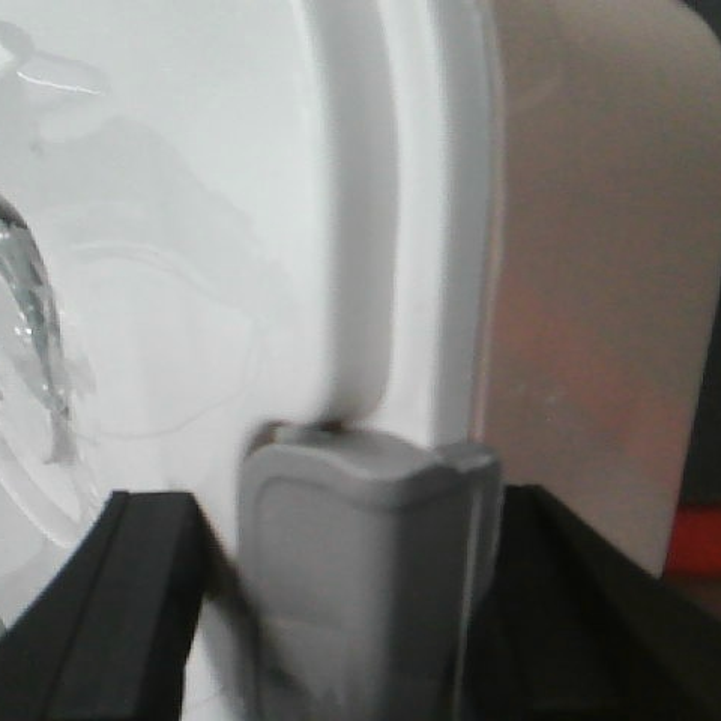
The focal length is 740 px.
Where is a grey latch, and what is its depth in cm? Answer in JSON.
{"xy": [362, 571], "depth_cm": 8.0}
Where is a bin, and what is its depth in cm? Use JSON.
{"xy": [214, 226], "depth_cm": 10.0}
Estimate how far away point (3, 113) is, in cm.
13.9
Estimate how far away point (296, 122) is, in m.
0.083
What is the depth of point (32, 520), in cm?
22.5
